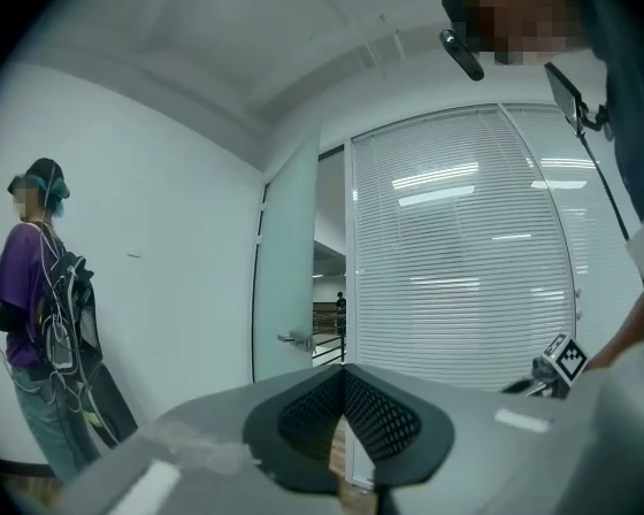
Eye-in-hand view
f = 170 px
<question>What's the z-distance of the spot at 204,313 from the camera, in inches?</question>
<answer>~43.5 inches.</answer>
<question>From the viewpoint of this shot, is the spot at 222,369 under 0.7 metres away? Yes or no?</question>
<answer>No.</answer>
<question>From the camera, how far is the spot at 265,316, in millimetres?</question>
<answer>~1171 millimetres.</answer>
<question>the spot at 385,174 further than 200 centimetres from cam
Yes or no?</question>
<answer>No.</answer>
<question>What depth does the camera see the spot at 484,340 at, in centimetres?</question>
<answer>~51.8 centimetres.</answer>
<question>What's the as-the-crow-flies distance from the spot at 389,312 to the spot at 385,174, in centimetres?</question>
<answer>~81.5 centimetres.</answer>
